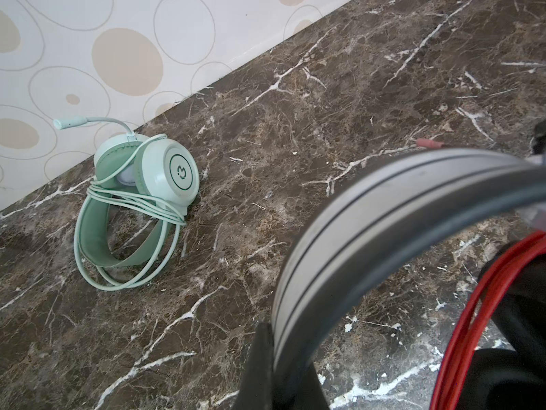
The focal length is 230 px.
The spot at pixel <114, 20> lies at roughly 0.35 m from the camera.
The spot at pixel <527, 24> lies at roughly 0.38 m from the camera.
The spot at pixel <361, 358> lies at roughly 0.27 m from the camera.
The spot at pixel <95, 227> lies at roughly 0.37 m from the camera.
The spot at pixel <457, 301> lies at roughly 0.27 m from the camera.
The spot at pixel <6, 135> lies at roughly 0.40 m from the camera.
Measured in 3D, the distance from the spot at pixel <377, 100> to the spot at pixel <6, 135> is 0.63 m.
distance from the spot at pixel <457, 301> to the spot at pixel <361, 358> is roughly 0.13 m
